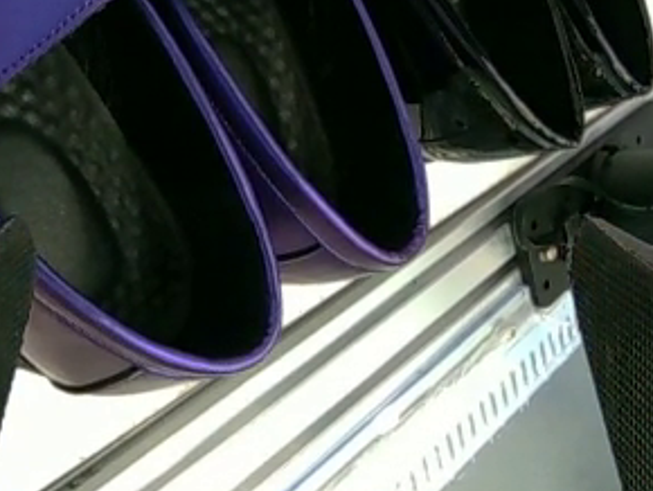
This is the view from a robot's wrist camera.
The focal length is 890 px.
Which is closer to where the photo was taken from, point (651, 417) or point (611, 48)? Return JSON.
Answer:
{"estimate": "point (651, 417)"}
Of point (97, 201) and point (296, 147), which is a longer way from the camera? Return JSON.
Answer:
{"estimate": "point (296, 147)"}
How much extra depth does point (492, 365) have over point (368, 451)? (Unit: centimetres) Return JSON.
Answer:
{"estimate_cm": 7.1}
